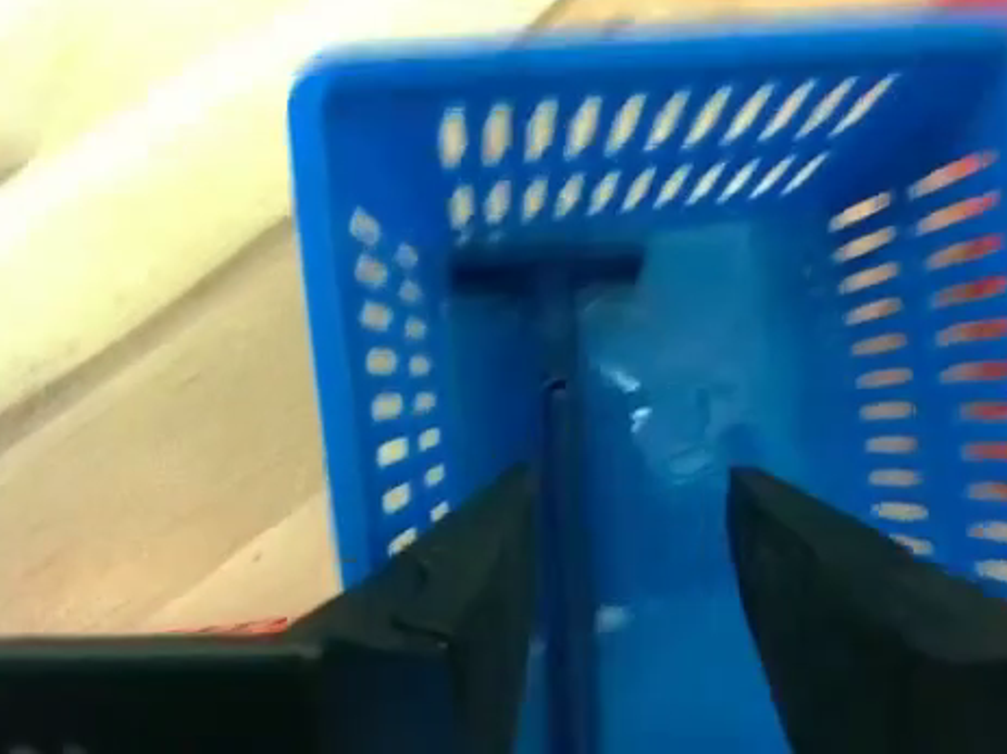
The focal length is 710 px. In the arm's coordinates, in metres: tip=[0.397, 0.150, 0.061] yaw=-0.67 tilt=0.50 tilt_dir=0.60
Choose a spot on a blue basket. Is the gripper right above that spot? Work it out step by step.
Blue basket: pixel (375, 383)
Where the gripper would land: (588, 483)
Offset right in the image ≈ -0.039 m
Offset up in the image ≈ 0.016 m
Image right, in the arm's axes = (cos(yaw), sin(yaw)) = (cos(-0.67), sin(-0.67)) = (0.784, -0.621)
Image up, in the arm's axes = (-sin(yaw), cos(yaw)) = (0.621, 0.784)
Move = offset right × image right + offset up × image up = -0.039 × (0.784, -0.621) + 0.016 × (0.621, 0.784) = (-0.021, 0.037) m
New position = tip + move = (0.397, 0.150) + (-0.021, 0.037) = (0.376, 0.187) m
Length of the move = √((-0.021)² + 0.037²) = 0.043 m
Lined up (within 0.02 m)? 0.043 ≥ 0.02, so no
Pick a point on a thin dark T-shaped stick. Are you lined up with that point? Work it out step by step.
Thin dark T-shaped stick: pixel (551, 342)
Where the gripper would land: (588, 483)
Offset right in the image ≈ -0.009 m
Offset up in the image ≈ 0.030 m
Image right, in the arm's axes = (cos(yaw), sin(yaw)) = (cos(-0.67), sin(-0.67)) = (0.784, -0.621)
Image up, in the arm's axes = (-sin(yaw), cos(yaw)) = (0.621, 0.784)
Move = offset right × image right + offset up × image up = -0.009 × (0.784, -0.621) + 0.030 × (0.621, 0.784) = (0.012, 0.029) m
New position = tip + move = (0.397, 0.150) + (0.012, 0.029) = (0.409, 0.179) m
Length of the move = √(0.012² + 0.029²) = 0.031 m
Lined up (within 0.02 m)? 0.031 ≥ 0.02, so no
